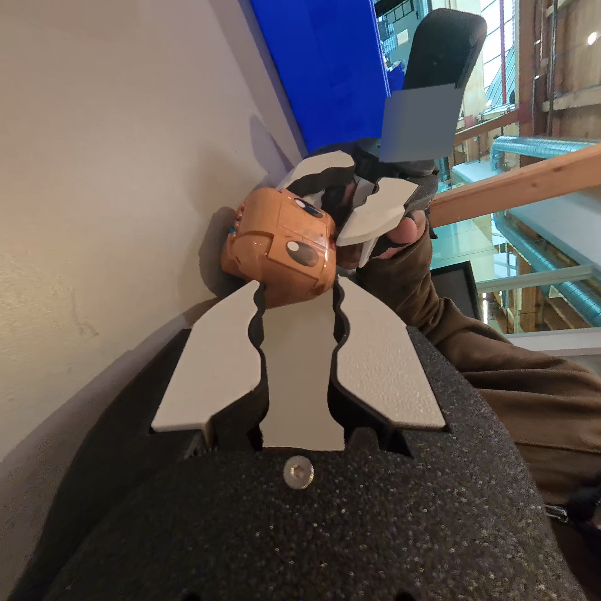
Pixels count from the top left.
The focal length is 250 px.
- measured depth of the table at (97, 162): 101 millimeters
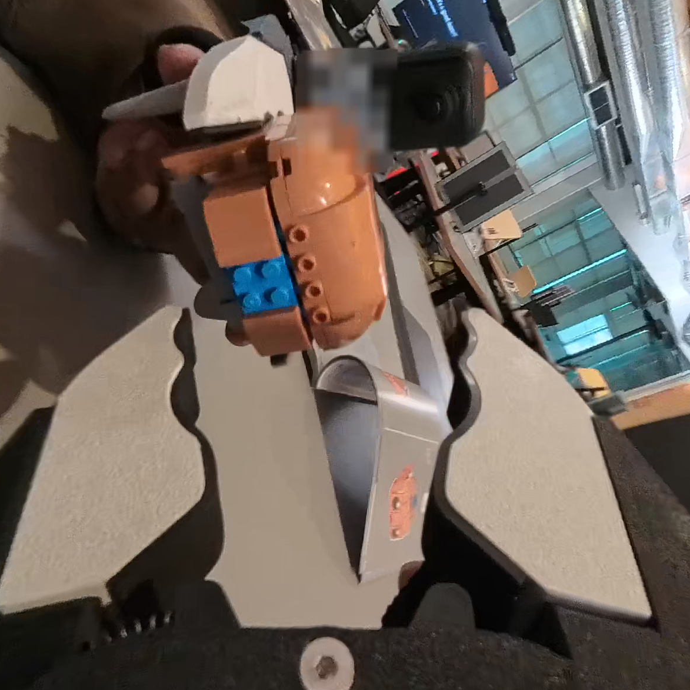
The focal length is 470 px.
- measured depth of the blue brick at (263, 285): 127 millimeters
